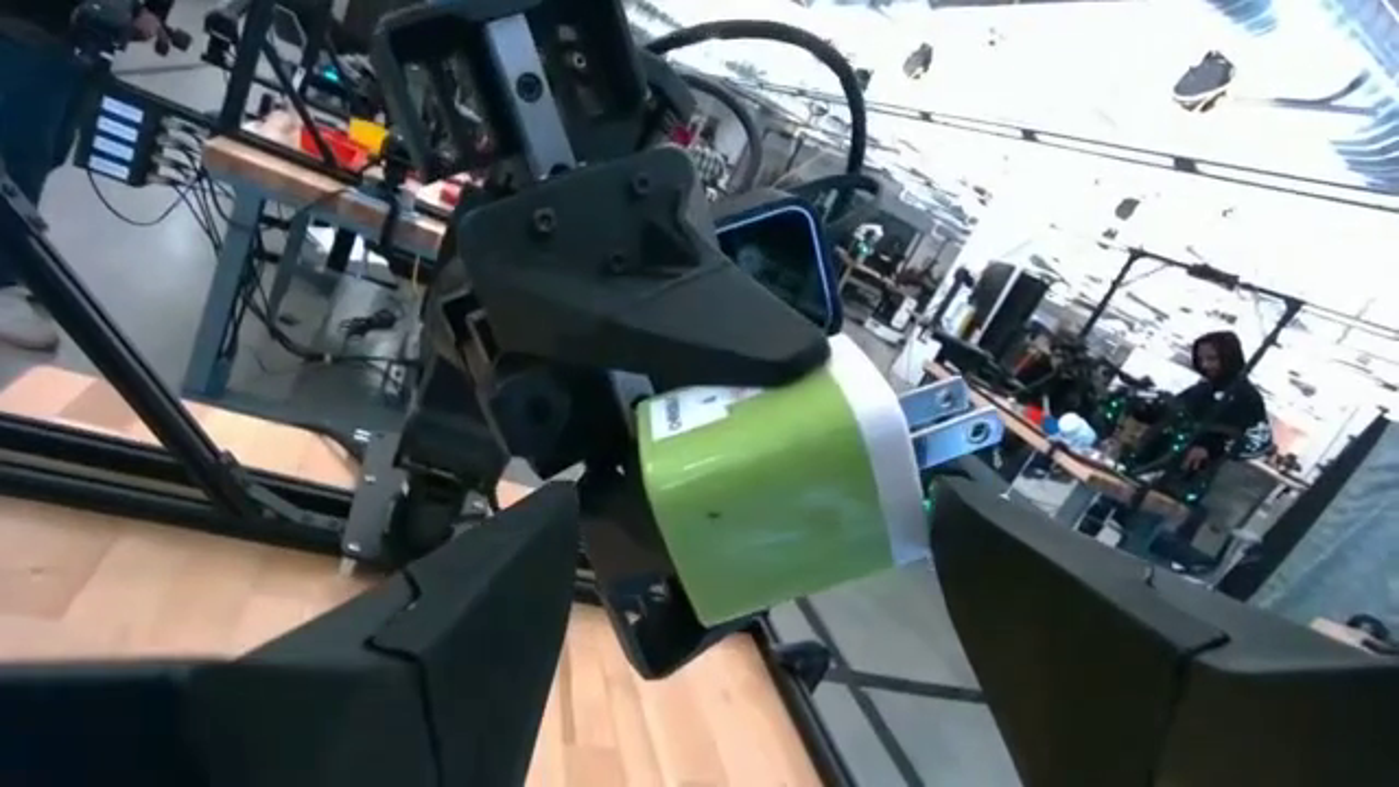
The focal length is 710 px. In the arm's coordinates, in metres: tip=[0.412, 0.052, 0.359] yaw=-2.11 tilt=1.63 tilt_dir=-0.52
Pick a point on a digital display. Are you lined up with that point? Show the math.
Digital display: at (770, 241)
Going straight down, the gripper lands at: (764, 510)
Gap right in the image: about 0.000 m
Gap up in the image: about 0.125 m
Image right, in the arm's axes = (cos(yaw), sin(yaw)) = (cos(-2.11), sin(-2.11)) = (-0.513, -0.858)
Image up, in the arm's axes = (-sin(yaw), cos(yaw)) = (0.858, -0.513)
Move = gap right * image right + gap up * image up = 0.000 * (-0.513, -0.858) + 0.125 * (0.858, -0.513) = (0.107, -0.064) m
Target = tip + move = (0.412, 0.052) + (0.107, -0.064) = (0.519, -0.012) m
Length of the move = sqrt(0.107^2 + (-0.064)^2) = 0.125 m
Lined up (within 0.02 m)? 0.125 >= 0.02, so no
